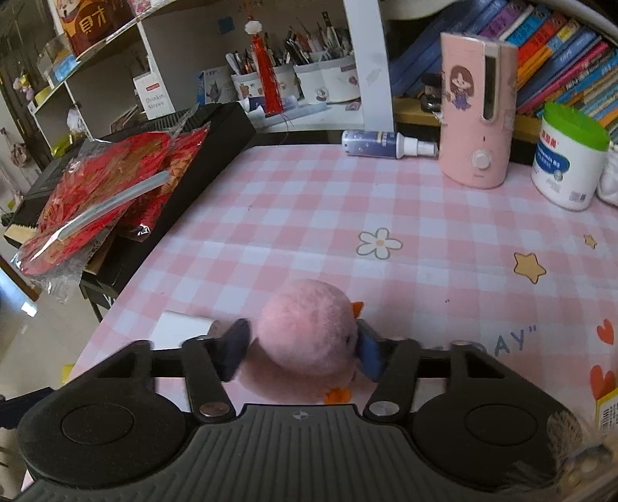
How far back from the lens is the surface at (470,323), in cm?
18 cm
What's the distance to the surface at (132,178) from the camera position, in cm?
33 cm
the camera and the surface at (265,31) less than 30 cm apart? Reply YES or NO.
NO
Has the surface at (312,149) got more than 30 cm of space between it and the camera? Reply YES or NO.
YES
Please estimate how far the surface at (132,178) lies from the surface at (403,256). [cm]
34 cm
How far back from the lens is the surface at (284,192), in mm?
333 mm
